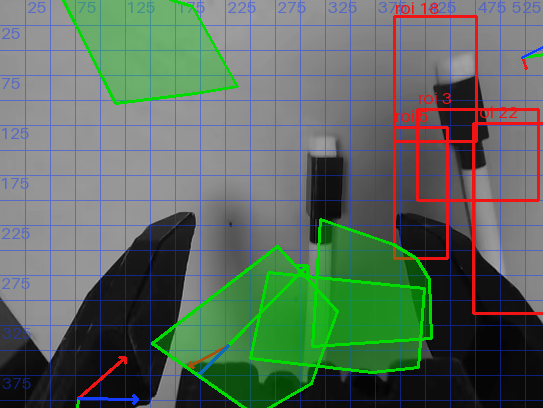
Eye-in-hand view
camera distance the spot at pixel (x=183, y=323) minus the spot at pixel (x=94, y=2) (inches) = 1.3
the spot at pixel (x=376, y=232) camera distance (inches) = 6.4
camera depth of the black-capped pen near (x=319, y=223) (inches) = 6.1
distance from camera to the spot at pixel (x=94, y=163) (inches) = 5.7
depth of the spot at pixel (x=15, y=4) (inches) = 5.1
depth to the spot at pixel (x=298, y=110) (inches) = 5.8
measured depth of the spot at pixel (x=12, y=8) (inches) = 5.1
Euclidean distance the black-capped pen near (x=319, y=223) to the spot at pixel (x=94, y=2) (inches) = 4.5
